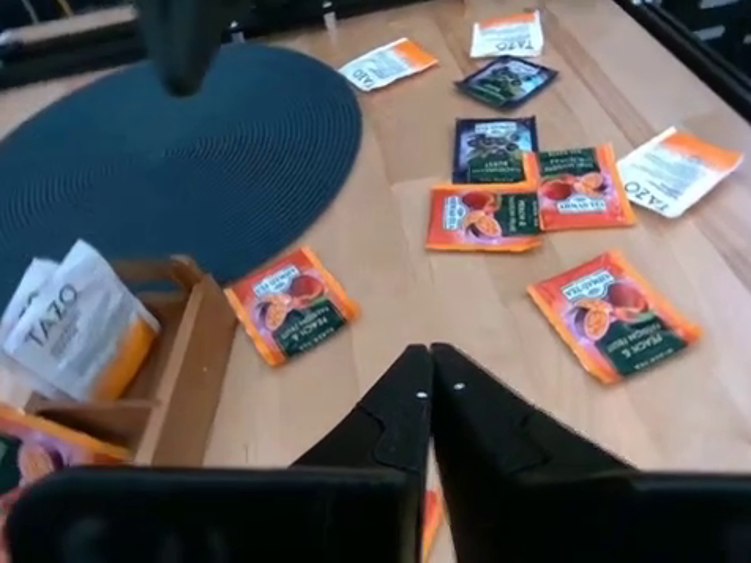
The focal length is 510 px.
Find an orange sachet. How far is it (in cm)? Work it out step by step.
Position in the image: (622, 328)
Edges: (579, 265), (653, 363)
Apparent size = sqrt((653 - 579)**2 + (363 - 265)**2) = 123 px
True size ~ 7.4 cm
Distance from the camera = focal length * true size / apparent size = 510 * 7.4 / 123 = 30.7 cm
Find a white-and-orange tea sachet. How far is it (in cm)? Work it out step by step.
Position in the image: (395, 60)
Edges: (348, 80), (423, 50)
Apparent size = sqrt((423 - 348)**2 + (80 - 50)**2) = 81 px
True size ~ 8.4 cm
Distance from the camera = focal length * true size / apparent size = 510 * 8.4 / 81 = 52.9 cm
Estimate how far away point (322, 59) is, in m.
0.54
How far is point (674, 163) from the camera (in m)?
0.36
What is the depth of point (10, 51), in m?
0.62
